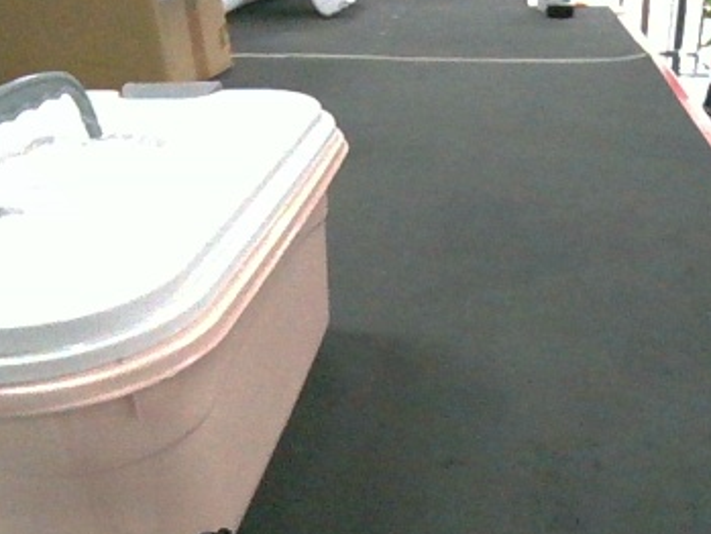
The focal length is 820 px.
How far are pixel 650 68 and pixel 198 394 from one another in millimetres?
1303

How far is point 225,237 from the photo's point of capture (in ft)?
1.192

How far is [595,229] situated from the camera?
77.5cm

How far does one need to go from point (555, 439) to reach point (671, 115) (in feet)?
2.643

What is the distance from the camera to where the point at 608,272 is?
68.5 centimetres

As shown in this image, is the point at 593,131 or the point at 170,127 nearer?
the point at 170,127

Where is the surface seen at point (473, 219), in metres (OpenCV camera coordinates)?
(0.117, -0.046, 0.814)

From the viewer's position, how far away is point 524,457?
0.458m

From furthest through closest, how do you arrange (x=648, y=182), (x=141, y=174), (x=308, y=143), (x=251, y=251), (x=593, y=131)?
(x=593, y=131)
(x=648, y=182)
(x=308, y=143)
(x=141, y=174)
(x=251, y=251)

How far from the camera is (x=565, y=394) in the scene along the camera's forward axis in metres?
0.518

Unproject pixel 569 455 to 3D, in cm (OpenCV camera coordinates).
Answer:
(12.3, 10.9, 45.6)

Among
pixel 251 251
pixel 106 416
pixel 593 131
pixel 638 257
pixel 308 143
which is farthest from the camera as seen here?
pixel 593 131

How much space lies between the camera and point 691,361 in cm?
54.2

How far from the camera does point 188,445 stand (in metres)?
0.340

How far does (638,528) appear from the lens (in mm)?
396

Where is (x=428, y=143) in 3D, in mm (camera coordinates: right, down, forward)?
(94, -153, 1056)

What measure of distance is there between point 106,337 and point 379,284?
40.7 centimetres

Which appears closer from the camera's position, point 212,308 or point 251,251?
point 212,308

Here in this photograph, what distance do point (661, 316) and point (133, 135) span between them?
0.388 metres

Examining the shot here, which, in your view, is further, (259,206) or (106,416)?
(259,206)

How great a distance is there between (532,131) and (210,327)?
0.846 metres

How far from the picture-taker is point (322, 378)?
55.5 cm

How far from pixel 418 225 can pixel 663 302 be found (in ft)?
0.866
